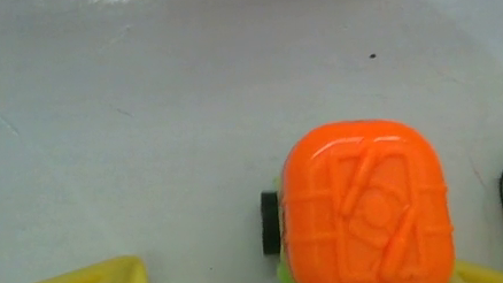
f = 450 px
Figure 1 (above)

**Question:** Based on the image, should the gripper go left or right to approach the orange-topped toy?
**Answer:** Right.

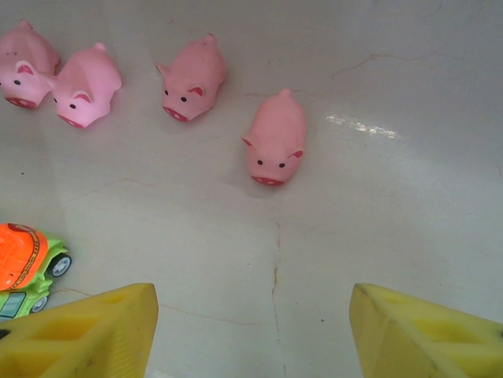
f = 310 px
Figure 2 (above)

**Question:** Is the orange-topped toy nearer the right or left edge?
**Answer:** Left.

